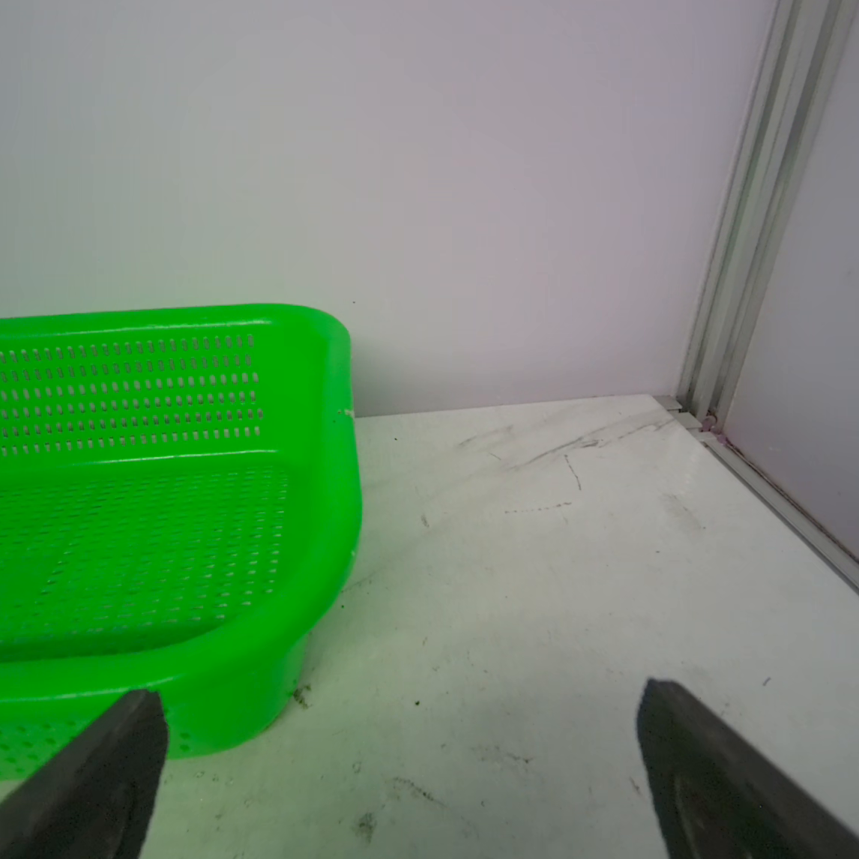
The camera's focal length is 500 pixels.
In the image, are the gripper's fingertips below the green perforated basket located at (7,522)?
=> Yes.
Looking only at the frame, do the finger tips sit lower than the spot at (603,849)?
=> No.
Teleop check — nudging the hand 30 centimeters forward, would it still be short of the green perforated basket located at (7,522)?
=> No.
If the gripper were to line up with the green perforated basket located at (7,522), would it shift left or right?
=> Left.
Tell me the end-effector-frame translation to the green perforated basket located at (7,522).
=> Left by 24.1 centimeters; down by 10.8 centimeters; forward by 19.6 centimeters.
